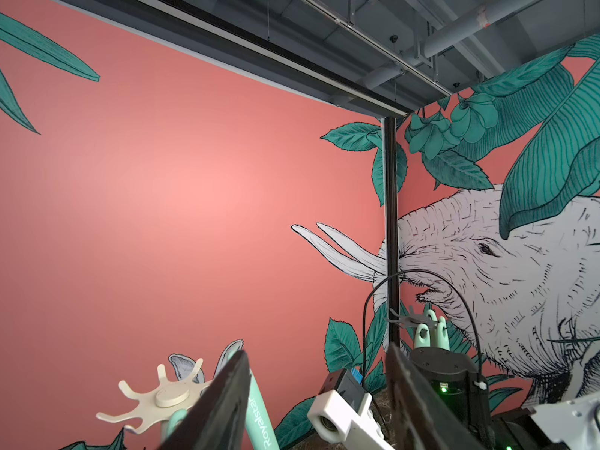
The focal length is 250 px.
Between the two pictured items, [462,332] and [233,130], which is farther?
[462,332]

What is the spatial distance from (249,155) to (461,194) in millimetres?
656

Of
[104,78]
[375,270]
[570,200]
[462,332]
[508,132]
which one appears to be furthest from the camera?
[375,270]

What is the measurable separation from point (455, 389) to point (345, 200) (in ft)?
2.220

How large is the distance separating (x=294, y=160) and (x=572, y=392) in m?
0.890

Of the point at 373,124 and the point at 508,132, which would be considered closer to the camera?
the point at 508,132

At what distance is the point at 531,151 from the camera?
61.3cm

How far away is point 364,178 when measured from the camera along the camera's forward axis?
3.034ft

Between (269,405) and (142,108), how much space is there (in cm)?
74.3

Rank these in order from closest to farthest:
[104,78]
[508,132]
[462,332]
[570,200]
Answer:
[104,78]
[570,200]
[508,132]
[462,332]

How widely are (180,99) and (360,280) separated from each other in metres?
0.743

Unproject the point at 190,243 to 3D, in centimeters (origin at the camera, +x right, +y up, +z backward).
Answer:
(-24.9, -4.0, -59.7)

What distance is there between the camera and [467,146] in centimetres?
74.4

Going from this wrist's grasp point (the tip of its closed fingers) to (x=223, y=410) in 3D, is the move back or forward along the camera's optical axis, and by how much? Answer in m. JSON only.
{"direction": "back", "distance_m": 0.024}

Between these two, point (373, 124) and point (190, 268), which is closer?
point (190, 268)

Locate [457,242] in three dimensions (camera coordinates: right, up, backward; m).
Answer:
(0.506, -0.053, -0.779)

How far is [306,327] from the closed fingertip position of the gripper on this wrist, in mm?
718

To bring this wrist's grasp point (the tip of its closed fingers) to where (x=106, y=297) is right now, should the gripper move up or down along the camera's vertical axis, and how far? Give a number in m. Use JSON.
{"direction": "down", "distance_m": 0.081}

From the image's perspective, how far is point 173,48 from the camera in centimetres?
58.9

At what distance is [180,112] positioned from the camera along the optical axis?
0.592 m

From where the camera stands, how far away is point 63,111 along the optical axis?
1.576 feet

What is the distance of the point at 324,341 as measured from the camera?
80.8cm

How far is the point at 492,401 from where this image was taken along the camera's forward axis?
71.0 centimetres

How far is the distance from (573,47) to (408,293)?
77.7 centimetres

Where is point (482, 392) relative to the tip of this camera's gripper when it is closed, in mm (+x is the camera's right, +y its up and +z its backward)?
(166, -100, -134)

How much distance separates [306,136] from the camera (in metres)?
0.797

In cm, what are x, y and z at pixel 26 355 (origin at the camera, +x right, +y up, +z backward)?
(-45.0, -20.2, -45.0)
